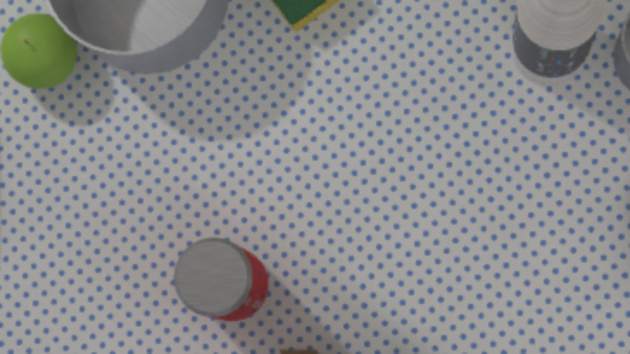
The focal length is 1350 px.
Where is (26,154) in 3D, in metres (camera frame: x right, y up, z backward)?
(-0.296, 0.023, -1.400)

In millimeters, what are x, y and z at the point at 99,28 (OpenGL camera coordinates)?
(-222, 152, -1406)

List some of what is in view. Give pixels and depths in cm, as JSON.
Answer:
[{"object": "can", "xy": [221, 280], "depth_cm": 124.6}]

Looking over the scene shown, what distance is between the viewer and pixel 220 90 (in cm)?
138.6

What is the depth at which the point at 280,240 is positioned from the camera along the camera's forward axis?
1356 millimetres

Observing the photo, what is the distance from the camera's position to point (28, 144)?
1401 mm

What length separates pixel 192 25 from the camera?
1305 mm

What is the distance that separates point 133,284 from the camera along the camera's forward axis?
1.367 metres

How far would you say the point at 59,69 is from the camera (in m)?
1.357

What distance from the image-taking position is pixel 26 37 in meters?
1.344

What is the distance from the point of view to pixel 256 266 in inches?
50.52
